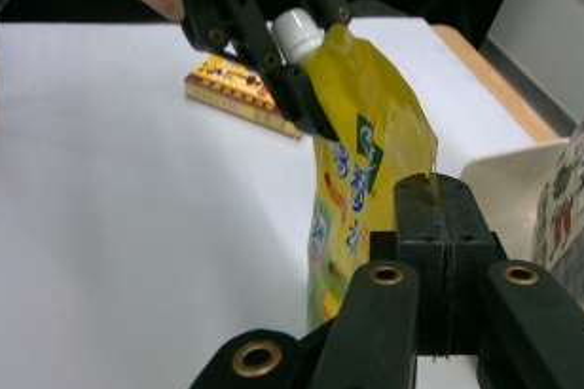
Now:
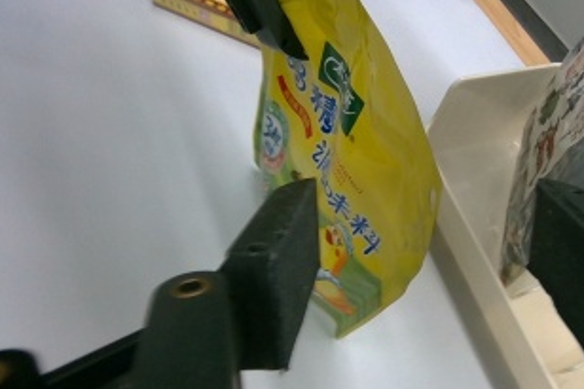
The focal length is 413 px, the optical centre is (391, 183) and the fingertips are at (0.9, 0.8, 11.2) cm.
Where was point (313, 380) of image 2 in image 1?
out of view
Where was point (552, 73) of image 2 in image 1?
[561, 148]
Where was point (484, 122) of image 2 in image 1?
[499, 196]
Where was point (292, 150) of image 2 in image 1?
[331, 241]
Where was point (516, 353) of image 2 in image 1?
out of view
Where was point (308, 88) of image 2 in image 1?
[348, 172]
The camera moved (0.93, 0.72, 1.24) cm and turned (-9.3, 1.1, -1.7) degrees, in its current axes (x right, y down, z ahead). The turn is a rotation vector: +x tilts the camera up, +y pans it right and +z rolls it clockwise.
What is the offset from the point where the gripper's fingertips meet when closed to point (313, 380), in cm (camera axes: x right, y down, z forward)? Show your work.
In image 1: out of view, so can't triangulate
Depth by eye ≈ 24.5 cm
Right of the camera = (x - centre x) * depth / focal length = (313 - 391) * 24.5 / 413 = -4.6 cm
Down from the camera = (y - centre y) * depth / focal length = (380 - 183) * 24.5 / 413 = 11.7 cm
From the fingertips = (right, down, depth) - fingertips = (-4.6, 11.7, 24.5) - (0.9, 0.8, 11.2) = (-5.5, 10.9, 13.3) cm
Is that point where the fingertips would close? no
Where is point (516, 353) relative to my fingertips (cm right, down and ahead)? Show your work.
In image 1: out of view, so can't triangulate
Depth by eye ≈ 25.6 cm
Right of the camera ≈ 7.8 cm
Down from the camera ≈ 10.7 cm
From the fingertips = (right, down, depth) - fingertips = (7.8, 10.7, 25.6) - (0.9, 0.8, 11.2) = (6.9, 9.9, 14.4) cm
Is that point where the fingertips would close? no
